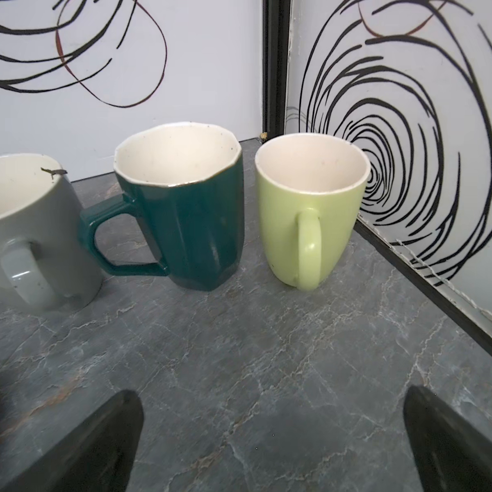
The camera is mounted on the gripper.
1. How wide is the pale green ceramic mug located at (314,169), so I know how far to open the claw?
Options: 7.1 centimetres | 13.0 centimetres
7.1 centimetres
2. Please tell me the depth of the dark teal mug located at (178,165) as seen from the camera.
Options: 22.0 centimetres | 39.6 centimetres | 12.2 centimetres
22.0 centimetres
3. In this picture, how far from the camera is the pale green ceramic mug located at (314,169)?
Options: 13.1 centimetres | 76.1 centimetres | 23.6 centimetres | 42.4 centimetres
23.6 centimetres
4. how far between the pale green ceramic mug located at (314,169) and the dark teal mug located at (178,165)
Options: 1.4 centimetres | 5.7 centimetres | 11.3 centimetres | 2.9 centimetres
11.3 centimetres
